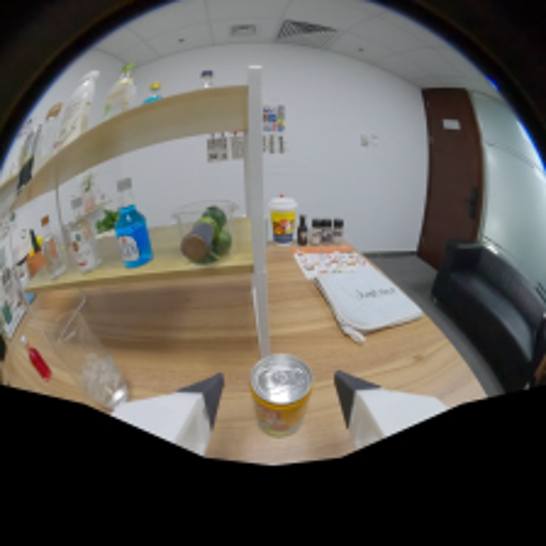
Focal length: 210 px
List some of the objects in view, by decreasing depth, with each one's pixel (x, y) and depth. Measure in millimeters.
1. yellow plastic cup: [283, 210]; 611 mm
2. wooden shelf: [169, 262]; 211 mm
3. green fruit: [223, 242]; 200 mm
4. green fruit: [215, 213]; 188 mm
5. blue liquid bottle: [130, 230]; 182 mm
6. yellow metal can: [281, 386]; 155 mm

